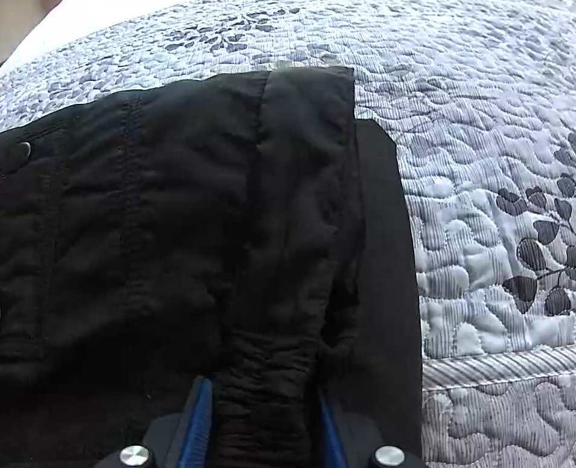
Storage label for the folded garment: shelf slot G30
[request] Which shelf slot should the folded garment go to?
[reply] Slot G30
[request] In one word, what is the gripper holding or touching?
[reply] Clothing
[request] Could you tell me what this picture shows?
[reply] A gripper with blue-edged fingers reaches toward a folded black garment lying on a grey and white quilted cover with a leaf pattern.
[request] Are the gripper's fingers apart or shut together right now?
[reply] Open, fingers apart
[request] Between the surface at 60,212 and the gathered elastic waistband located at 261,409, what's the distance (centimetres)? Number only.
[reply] 11.7
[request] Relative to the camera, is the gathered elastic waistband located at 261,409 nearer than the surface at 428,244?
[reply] yes
